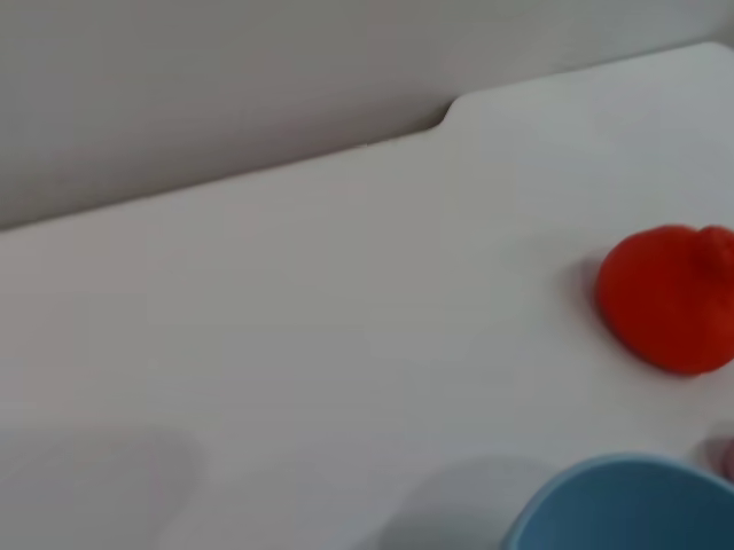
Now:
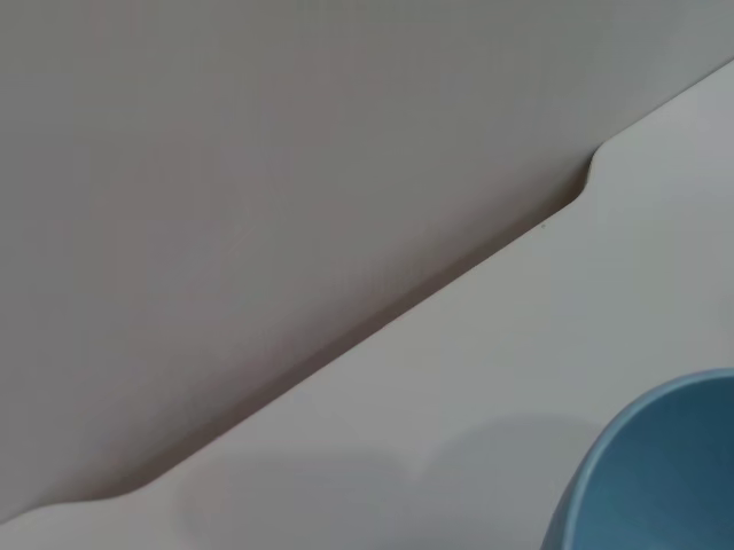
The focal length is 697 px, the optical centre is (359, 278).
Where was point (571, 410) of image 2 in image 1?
[382, 301]
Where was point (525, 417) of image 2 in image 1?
[338, 297]
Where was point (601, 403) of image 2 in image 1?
[410, 302]
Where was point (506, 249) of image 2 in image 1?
[355, 156]
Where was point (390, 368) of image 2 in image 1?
[216, 224]
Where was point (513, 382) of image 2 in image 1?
[334, 266]
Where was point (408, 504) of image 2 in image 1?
[204, 345]
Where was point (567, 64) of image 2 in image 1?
out of view
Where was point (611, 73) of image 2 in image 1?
[486, 22]
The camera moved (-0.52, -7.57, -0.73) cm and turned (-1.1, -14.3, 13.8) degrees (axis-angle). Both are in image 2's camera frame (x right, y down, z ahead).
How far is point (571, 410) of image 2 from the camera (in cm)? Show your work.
Match in image 1: (382, 301)
Lens distortion: small
With the camera's turn undone = (382, 301) rotated by (1.1, 14.3, -13.8) degrees = (563, 260)
Parallax in y = 260 - 410 = -150 px
Pixels from centre = 260 - 278 = -18 px
Depth = (focal length * move down - pixels from centre * move ahead) / parallax = (697 * (-7.57) - (-18) * (-0.73)) / (-150) = (-5276.29 - 13.14) / (-150) = -5289.43 / (-150) = 35.3 cm
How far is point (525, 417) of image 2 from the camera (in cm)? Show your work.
Match in image 1: (338, 297)
Lens distortion: small
With the camera's turn undone = (338, 297) rotated by (1.1, 14.3, -13.8) degrees = (516, 267)
Parallax in y = 267 - 417 = -150 px
Pixels from centre = 267 - 278 = -11 px
Depth = (focal length * move down - pixels from centre * move ahead) / parallax = (697 * (-7.57) - (-11) * (-0.73)) / (-150) = (-5276.29 - 8.03) / (-150) = -5284.32 / (-150) = 35.2 cm
